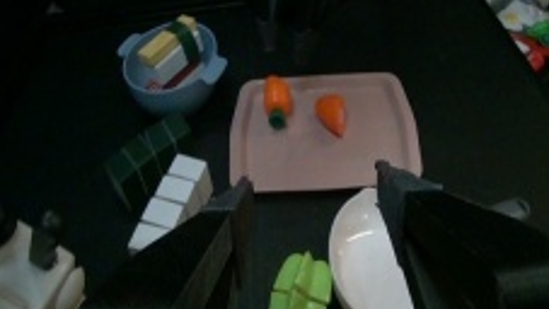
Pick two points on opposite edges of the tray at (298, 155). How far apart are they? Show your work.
Actual span ≈ 21.7 cm
Edges: (230, 138), (414, 127)
Span in pixels = √((414 − 230)² + (138 − 127)²) = 184 px
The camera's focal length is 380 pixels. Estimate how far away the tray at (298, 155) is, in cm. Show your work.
Depth = focal length × actual span / span in pixels = 380 × 21.7 / 184 = 44.8 cm
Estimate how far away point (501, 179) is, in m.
0.42
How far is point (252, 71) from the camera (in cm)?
53.6
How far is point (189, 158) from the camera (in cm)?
40.1
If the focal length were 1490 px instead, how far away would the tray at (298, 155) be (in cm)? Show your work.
Depth = focal length × actual span / span in pixels = 1490 × 21.7 / 184 = 175.7 cm
